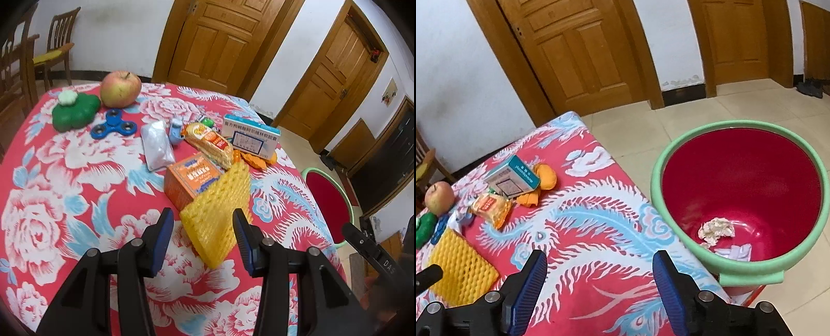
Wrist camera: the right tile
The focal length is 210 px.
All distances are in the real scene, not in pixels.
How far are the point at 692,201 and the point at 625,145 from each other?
959mm

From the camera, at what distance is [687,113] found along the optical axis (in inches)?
56.02

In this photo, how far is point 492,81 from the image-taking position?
1271 mm

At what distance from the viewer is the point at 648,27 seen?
1190 mm

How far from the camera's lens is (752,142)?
31.5 centimetres

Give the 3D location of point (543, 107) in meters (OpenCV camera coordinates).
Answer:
(-0.620, -0.501, 1.605)

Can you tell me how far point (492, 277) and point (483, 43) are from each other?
5.156 ft

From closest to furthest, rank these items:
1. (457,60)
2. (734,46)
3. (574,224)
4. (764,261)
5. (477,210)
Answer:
(764,261) → (574,224) → (477,210) → (457,60) → (734,46)

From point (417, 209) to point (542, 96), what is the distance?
4.246 feet

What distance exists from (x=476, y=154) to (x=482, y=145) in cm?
12.9

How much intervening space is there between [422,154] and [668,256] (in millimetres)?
2185

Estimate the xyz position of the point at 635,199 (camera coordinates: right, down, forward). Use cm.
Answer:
(1.3, 3.2, 22.2)

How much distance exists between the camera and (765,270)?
0.160 m

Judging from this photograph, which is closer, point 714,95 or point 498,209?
point 498,209

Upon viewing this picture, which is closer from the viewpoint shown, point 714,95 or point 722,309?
point 722,309

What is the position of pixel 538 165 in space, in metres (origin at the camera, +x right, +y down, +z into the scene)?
(-0.116, -0.005, 0.282)

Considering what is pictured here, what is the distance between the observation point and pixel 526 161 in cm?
36.8

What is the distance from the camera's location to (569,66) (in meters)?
1.553

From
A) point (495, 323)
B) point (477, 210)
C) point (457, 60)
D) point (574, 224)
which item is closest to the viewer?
point (495, 323)

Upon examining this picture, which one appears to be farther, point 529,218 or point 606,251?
point 529,218

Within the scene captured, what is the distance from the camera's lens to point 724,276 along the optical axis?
181 mm

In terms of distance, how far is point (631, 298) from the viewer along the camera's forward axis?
0.144 metres

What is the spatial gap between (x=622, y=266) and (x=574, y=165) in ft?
0.579
